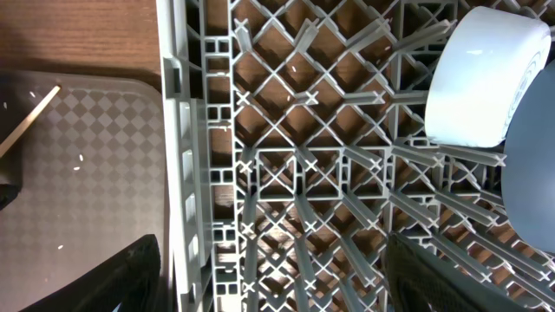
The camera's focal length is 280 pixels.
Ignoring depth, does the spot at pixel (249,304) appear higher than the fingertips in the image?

no

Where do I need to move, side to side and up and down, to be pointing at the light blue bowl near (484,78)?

right: 0.149 m, then up: 0.038 m

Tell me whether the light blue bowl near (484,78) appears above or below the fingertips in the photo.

above

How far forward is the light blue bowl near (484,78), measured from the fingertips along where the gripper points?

roughly 0.134 m

